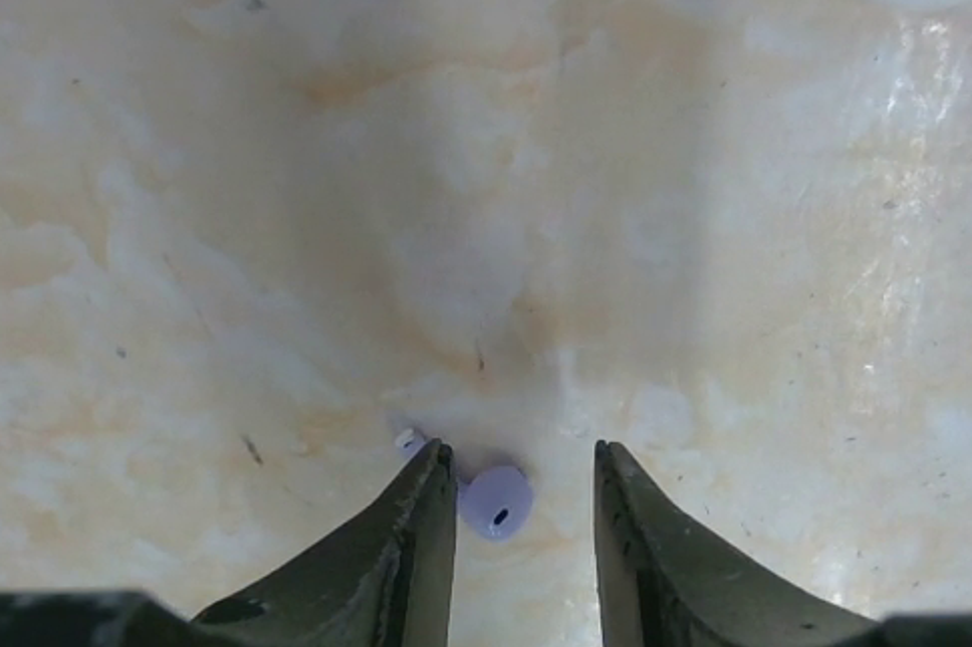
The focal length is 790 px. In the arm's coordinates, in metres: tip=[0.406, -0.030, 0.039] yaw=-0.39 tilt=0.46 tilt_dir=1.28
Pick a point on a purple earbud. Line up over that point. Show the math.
Purple earbud: pixel (497, 503)
Spot straight below the gripper: (533, 412)
Offset right in the image ≈ -0.009 m
Offset up in the image ≈ -0.021 m
Image right, in the arm's axes = (cos(yaw), sin(yaw)) = (cos(-0.39), sin(-0.39)) = (0.925, -0.380)
Image up, in the arm's axes = (-sin(yaw), cos(yaw)) = (0.380, 0.925)
Move = offset right × image right + offset up × image up = -0.009 × (0.925, -0.380) + (-0.021) × (0.380, 0.925) = (-0.016, -0.016) m
Target = tip + move = (0.406, -0.030) + (-0.016, -0.016) = (0.390, -0.046) m
Distance to move = √((-0.016)² + (-0.016)²) = 0.023 m
Already lined up (within 0.02 m)? 0.023 ≥ 0.02, so no
